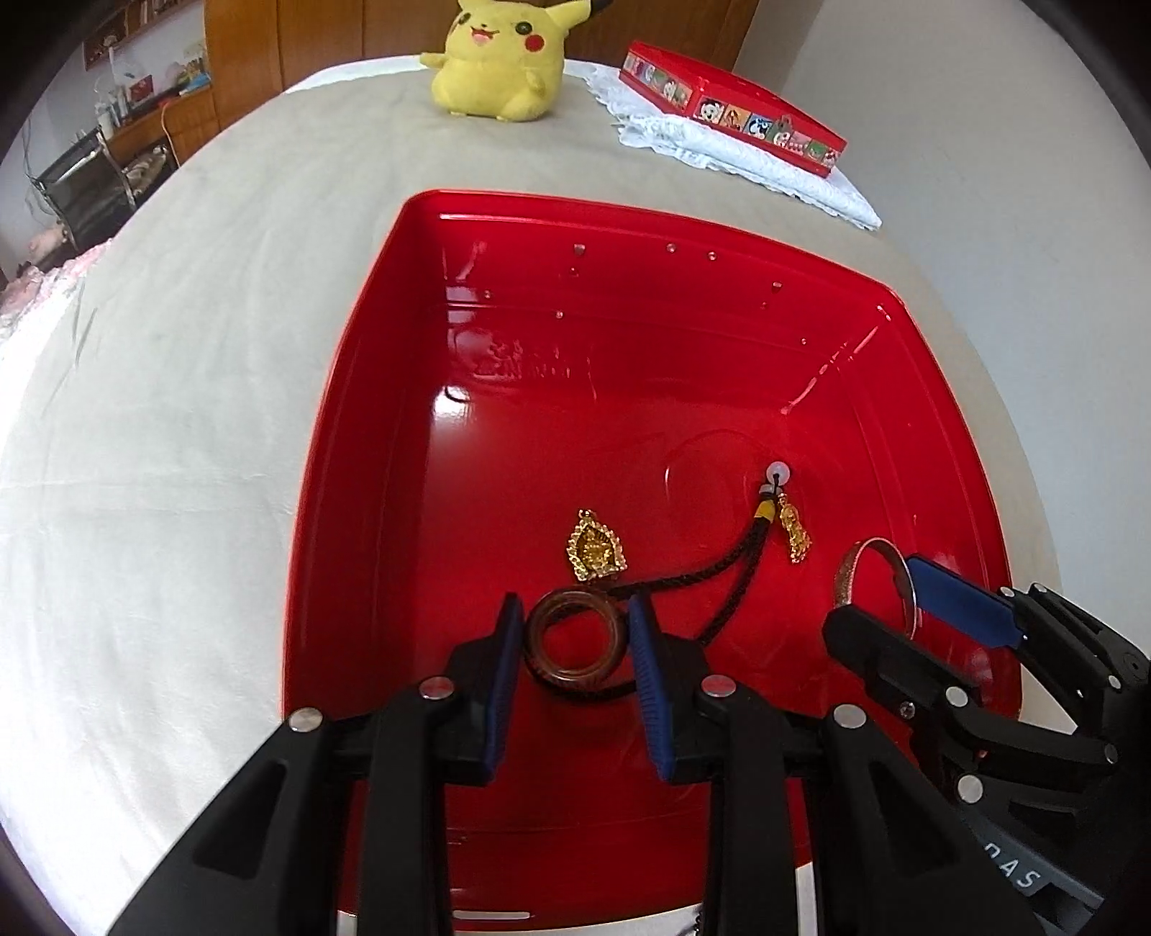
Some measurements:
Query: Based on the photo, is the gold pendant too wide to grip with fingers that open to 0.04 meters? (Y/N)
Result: N
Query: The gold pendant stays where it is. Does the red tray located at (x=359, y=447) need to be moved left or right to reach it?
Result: right
